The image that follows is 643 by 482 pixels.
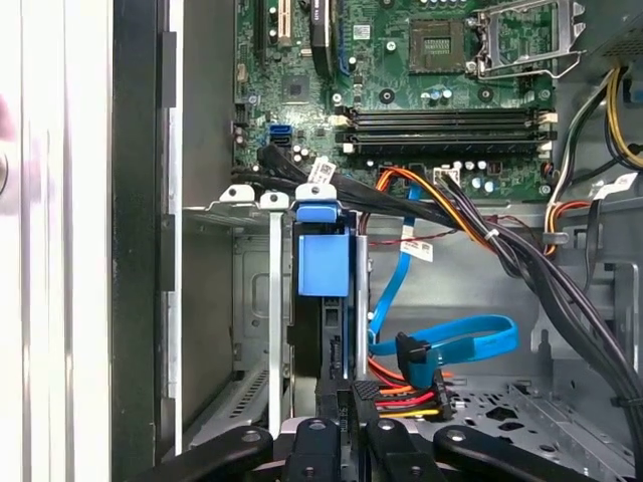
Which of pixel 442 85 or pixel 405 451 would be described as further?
pixel 442 85

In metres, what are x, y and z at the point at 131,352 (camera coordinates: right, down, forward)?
(-0.075, 0.043, 0.158)

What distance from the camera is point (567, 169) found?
0.956 ft

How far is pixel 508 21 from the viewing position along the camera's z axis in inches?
11.81

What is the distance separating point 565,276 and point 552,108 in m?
0.14

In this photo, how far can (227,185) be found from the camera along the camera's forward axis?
28.4cm

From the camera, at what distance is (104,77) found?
13.61 inches

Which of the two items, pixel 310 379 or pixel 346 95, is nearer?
pixel 310 379

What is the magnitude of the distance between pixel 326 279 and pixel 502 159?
0.668 feet

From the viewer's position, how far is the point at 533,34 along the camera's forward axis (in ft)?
0.98

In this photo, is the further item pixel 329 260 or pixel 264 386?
pixel 264 386

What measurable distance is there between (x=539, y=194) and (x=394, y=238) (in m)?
0.11

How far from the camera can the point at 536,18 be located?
0.30 meters

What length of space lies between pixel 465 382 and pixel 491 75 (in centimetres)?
23.9

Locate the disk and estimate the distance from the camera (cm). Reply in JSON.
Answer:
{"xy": [324, 302], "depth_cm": 17.5}

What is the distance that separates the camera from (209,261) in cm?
26.7

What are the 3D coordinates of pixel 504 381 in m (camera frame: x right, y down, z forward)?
(0.148, 0.108, 0.316)

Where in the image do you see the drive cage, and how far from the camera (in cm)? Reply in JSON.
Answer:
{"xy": [241, 302], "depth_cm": 32.8}

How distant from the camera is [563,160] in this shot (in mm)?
295
